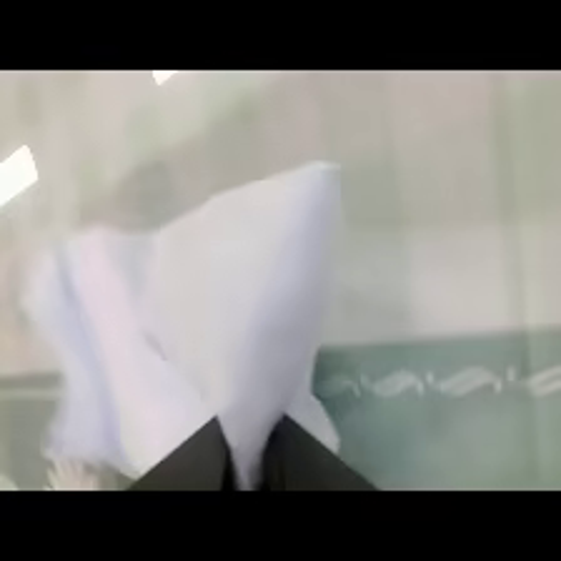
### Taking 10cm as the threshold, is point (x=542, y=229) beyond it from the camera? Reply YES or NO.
YES

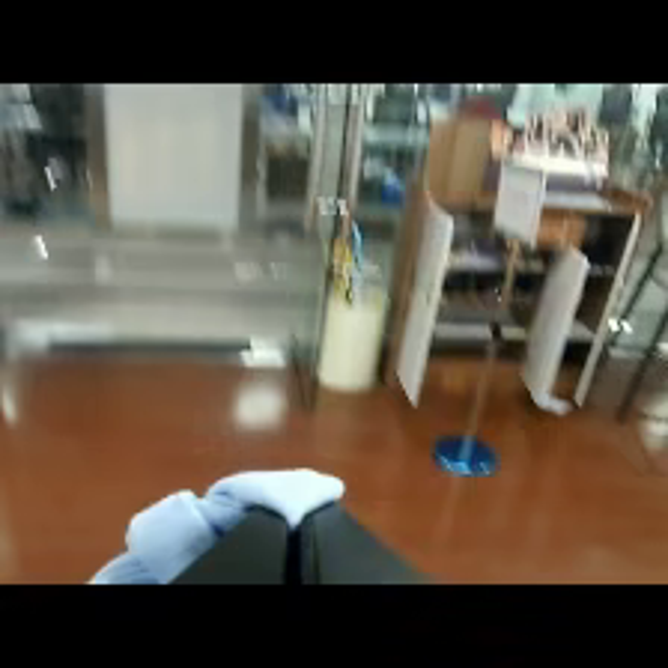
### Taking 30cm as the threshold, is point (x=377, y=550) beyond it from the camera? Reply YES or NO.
NO

